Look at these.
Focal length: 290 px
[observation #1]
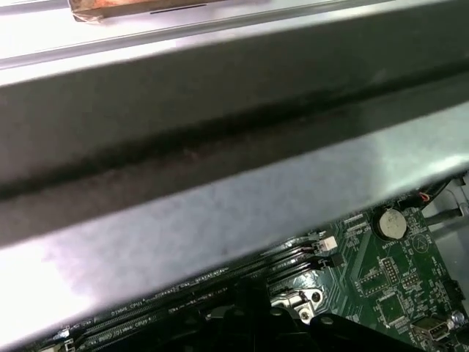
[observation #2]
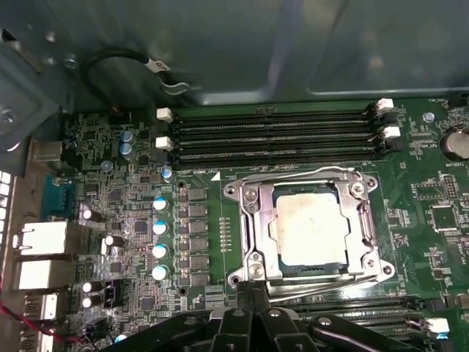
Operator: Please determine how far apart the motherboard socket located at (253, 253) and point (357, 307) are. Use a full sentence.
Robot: As the crow flies, the motherboard socket located at (253, 253) to point (357, 307) is 70 millimetres.
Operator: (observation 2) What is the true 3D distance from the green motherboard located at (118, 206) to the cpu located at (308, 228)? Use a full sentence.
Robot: The cpu located at (308, 228) lies at a distance from the green motherboard located at (118, 206) of about 122 millimetres.
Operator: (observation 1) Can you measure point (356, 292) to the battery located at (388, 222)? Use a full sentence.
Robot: distance from point (356, 292) to the battery located at (388, 222) is roughly 50 millimetres
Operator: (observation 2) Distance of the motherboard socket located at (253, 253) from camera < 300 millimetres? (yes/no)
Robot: Yes.
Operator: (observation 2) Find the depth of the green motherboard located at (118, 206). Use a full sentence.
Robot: The range from the camera to the green motherboard located at (118, 206) is 188 millimetres.
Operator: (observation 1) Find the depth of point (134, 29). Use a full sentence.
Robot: Seen from the camera, point (134, 29) lies at a depth of 204 millimetres.
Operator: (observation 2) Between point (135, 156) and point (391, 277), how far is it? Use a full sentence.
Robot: The distance of point (391, 277) from point (135, 156) is about 183 millimetres.
